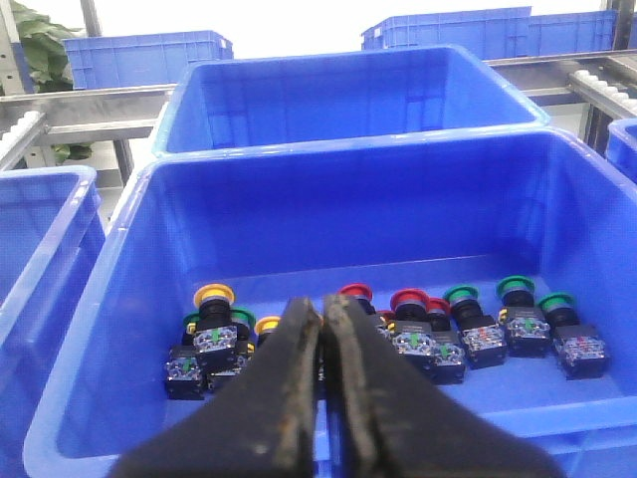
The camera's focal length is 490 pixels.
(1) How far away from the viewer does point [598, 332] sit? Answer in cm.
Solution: ~44.7 cm
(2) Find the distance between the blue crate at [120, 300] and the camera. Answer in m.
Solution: ~0.356 m
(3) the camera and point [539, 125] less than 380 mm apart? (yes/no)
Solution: No
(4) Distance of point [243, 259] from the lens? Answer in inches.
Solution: ~21.7 in
